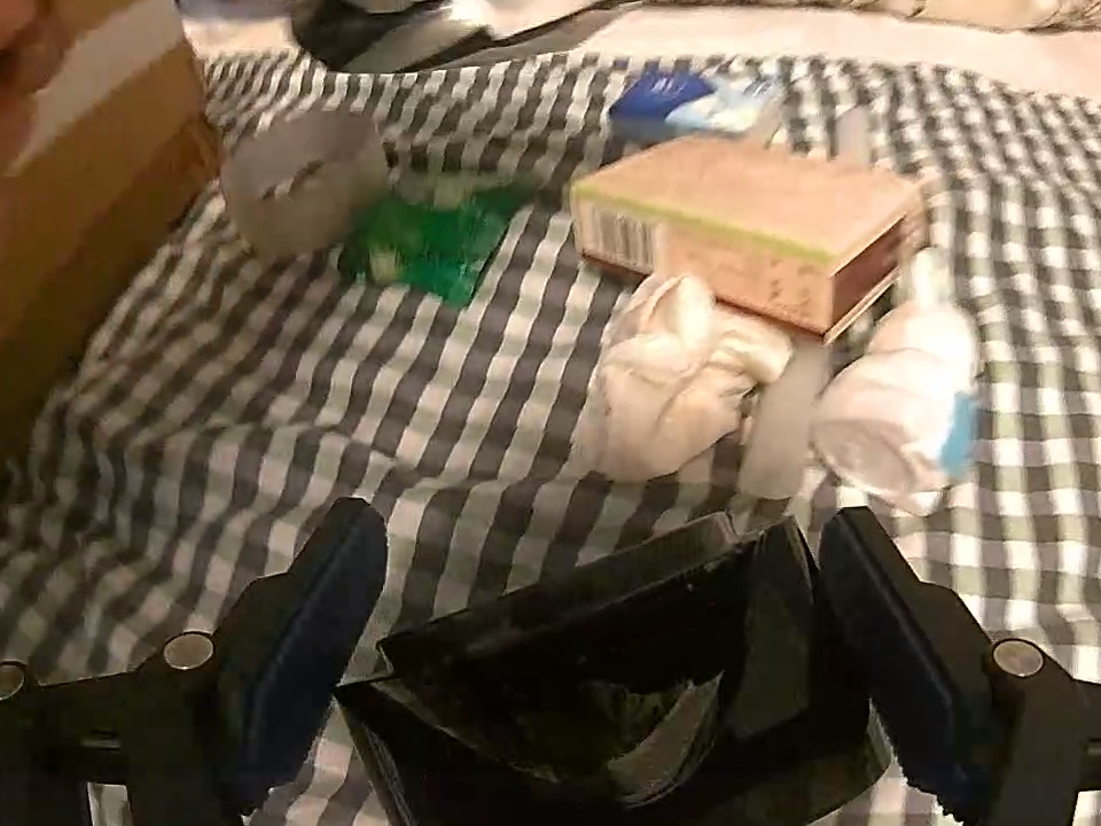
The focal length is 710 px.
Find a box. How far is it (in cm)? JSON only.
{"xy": [793, 239], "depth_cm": 19.7}
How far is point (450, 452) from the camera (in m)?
0.224
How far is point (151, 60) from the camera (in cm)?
27.2
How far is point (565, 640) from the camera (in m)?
0.092
